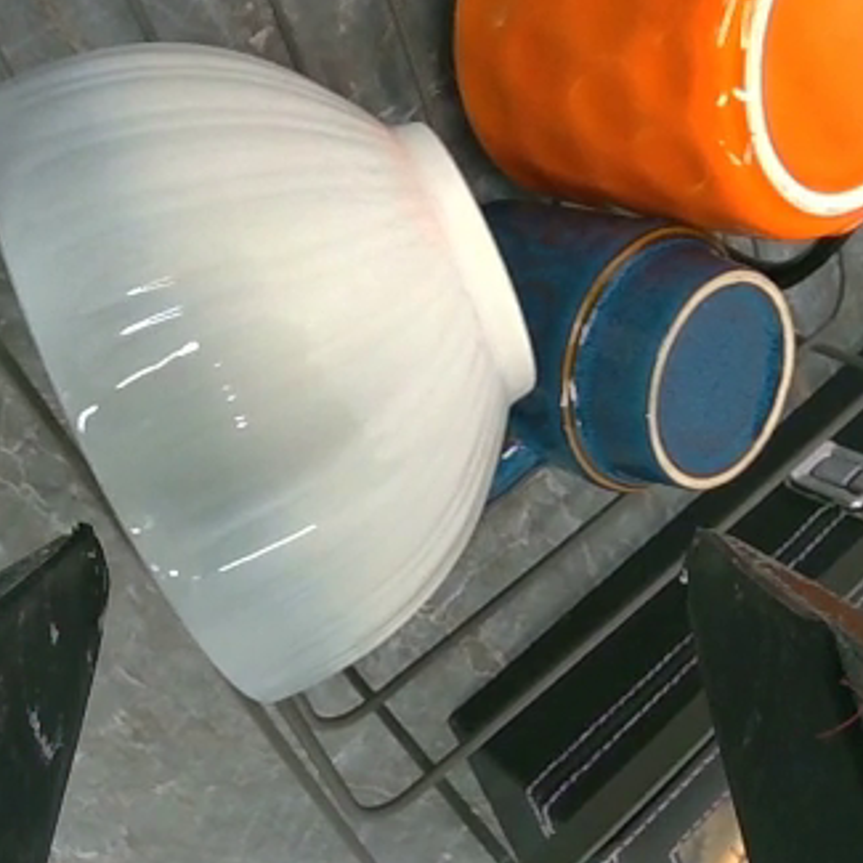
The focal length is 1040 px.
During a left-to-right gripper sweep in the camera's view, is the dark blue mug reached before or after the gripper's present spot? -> after
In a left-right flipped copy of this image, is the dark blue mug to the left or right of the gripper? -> left
